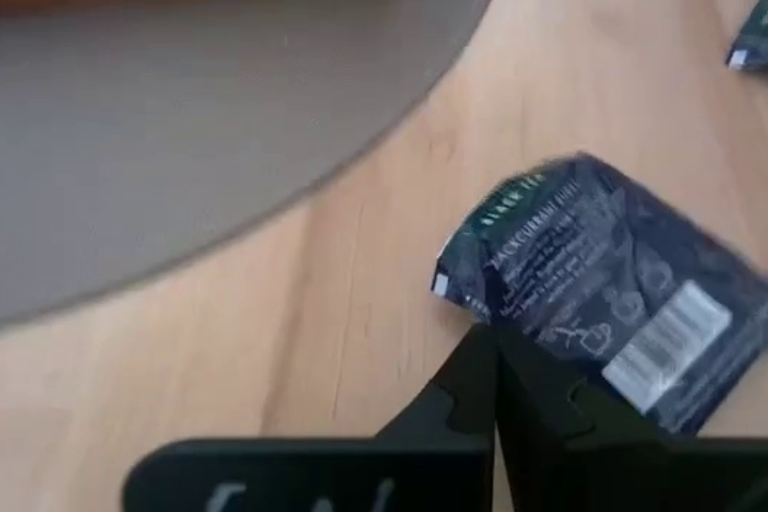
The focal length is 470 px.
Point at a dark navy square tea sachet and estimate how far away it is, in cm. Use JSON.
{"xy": [575, 262], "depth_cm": 11.1}
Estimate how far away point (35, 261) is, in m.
0.132
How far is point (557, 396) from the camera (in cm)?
7.0
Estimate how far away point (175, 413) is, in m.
0.110
